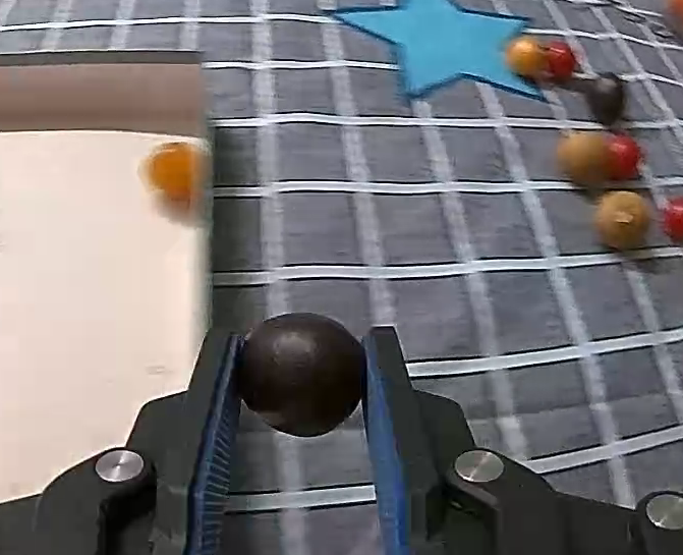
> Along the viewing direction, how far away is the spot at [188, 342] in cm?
approx. 21.4 centimeters
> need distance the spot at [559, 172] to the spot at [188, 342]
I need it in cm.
approx. 19.0 centimeters
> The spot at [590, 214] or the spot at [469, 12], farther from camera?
the spot at [469, 12]
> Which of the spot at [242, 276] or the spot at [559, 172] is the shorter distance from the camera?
the spot at [242, 276]
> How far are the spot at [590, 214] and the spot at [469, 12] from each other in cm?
approx. 16.3 centimeters
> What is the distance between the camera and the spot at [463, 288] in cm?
approx. 24.6 centimeters
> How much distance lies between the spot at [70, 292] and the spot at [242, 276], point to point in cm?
approx. 6.5 centimeters
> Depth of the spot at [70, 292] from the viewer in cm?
approx. 21.6 centimeters
